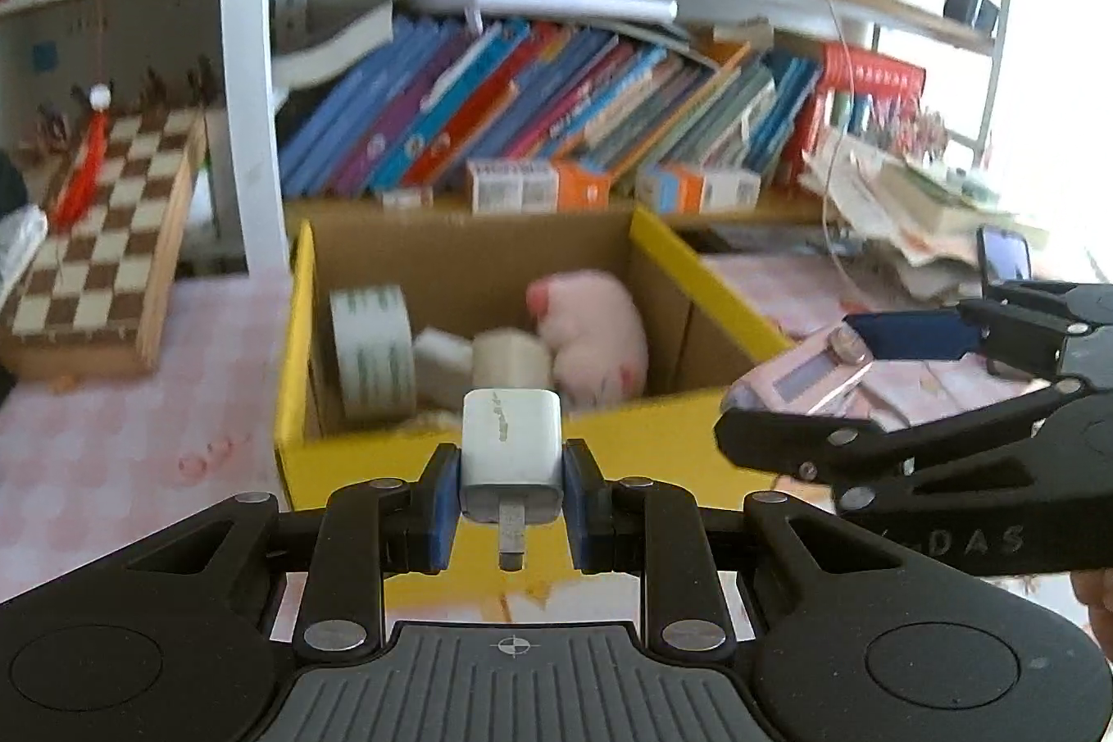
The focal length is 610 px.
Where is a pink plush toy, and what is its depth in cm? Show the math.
Pixel: (589, 325)
Opposite edges: (552, 351), (640, 320)
Span in pixels = √((640 - 552)² + (351 - 320)²) = 93 px
Actual span ≈ 6.4 cm
Depth = focal length · actual span / span in pixels = 610 · 6.4 / 93 = 42.0 cm
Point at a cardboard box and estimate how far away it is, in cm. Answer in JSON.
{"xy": [462, 270], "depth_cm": 42.1}
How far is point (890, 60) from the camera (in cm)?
71.0
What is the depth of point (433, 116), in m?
0.61
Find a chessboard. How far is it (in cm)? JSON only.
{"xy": [88, 307], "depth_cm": 38.3}
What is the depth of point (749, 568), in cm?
8.6
